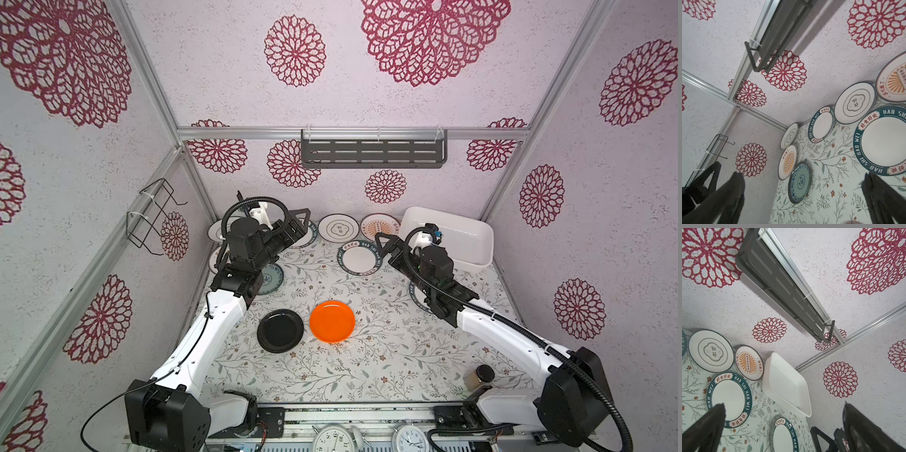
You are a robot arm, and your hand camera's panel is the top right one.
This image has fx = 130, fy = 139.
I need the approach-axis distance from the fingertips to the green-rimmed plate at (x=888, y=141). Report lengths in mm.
200 millimetres more.

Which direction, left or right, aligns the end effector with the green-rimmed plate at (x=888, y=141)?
My answer: right.

